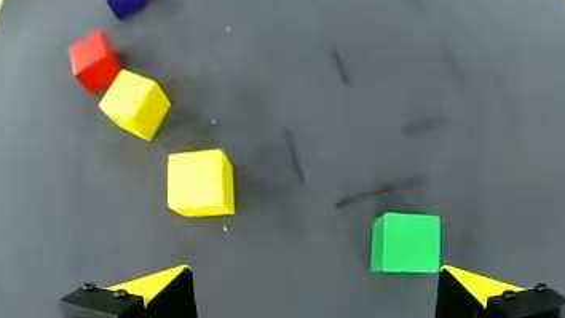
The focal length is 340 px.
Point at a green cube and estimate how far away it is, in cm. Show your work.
Pixel: (404, 240)
Opposite edges: (405, 214), (405, 272)
Size in pixels = 272 - 214 = 58 px
Actual size ≈ 2.9 cm
Distance = focal length · actual size / size in pixels = 340 · 2.9 / 58 = 17.0 cm
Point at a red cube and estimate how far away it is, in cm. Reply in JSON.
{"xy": [91, 56], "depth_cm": 18.5}
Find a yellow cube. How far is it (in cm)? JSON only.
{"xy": [134, 101], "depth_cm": 17.5}
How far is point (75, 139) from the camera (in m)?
0.196
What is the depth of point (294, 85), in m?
0.219
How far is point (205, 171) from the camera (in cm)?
16.3
